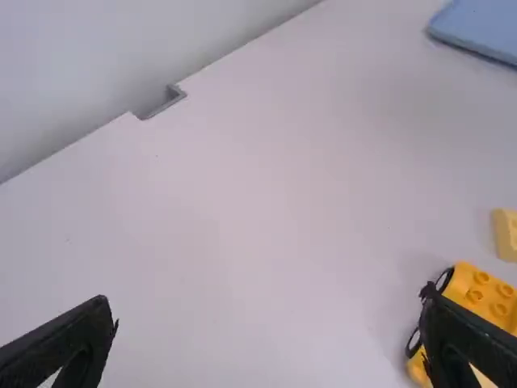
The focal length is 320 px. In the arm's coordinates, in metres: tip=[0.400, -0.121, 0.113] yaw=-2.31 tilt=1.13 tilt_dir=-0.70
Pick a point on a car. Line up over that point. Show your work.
Car: at (484, 298)
Spot straight below the gripper: (282, 385)
Gap right in the picture ≈ 0.143 m
Gap up in the picture ≈ 0.048 m
Picture right, in the arm's axes = (cos(yaw), sin(yaw)) = (cos(-2.31), sin(-2.31)) = (-0.674, -0.739)
Picture up, in the arm's axes = (-sin(yaw), cos(yaw)) = (0.739, -0.674)
Move = gap right × picture right + gap up × picture up = 0.143 × (-0.674, -0.739) + 0.048 × (0.739, -0.674) = (-0.061, -0.138) m
New position = tip + move = (0.400, -0.121) + (-0.061, -0.138) = (0.339, -0.259) m
Distance to move = √((-0.061)² + (-0.138)²) = 0.151 m
Already lined up (within 0.02 m)? 0.151 ≥ 0.02, so no
